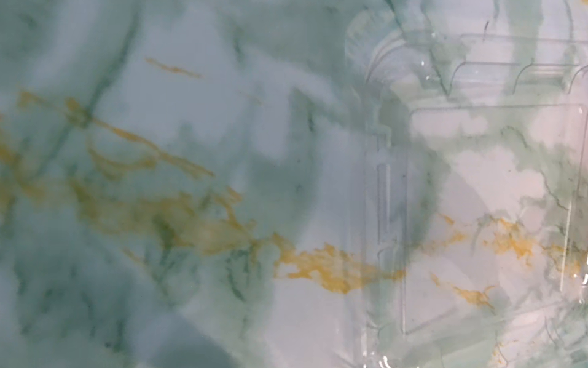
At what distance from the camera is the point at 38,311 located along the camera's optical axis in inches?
3.41

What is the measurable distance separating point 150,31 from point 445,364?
123mm

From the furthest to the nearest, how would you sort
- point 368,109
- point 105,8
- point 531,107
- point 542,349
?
point 542,349, point 531,107, point 368,109, point 105,8

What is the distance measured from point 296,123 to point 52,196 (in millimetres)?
48

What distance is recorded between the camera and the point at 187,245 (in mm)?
94

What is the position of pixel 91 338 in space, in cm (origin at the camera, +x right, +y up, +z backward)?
(-3.9, -2.9, -9.1)

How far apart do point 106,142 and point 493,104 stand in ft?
0.33

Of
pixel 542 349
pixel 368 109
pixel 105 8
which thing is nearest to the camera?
pixel 105 8

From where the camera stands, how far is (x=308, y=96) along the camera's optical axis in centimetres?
9.8

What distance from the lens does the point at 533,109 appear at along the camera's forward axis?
126 mm

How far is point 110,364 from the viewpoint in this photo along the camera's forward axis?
0.305 ft

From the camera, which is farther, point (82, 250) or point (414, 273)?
point (414, 273)

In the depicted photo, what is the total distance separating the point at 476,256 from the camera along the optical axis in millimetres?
128

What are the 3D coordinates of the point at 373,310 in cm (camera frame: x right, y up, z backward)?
(2.4, -3.4, -11.6)

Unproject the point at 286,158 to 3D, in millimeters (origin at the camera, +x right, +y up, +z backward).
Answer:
(-1, 5, -99)

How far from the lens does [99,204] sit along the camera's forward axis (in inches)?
3.44

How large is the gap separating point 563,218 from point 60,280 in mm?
156

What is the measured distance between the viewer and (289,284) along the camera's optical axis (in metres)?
0.10

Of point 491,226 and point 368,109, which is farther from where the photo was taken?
point 491,226

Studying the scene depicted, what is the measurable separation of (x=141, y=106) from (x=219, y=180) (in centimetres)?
1.9

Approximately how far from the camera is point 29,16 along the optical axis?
0.08 meters

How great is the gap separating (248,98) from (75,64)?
30mm
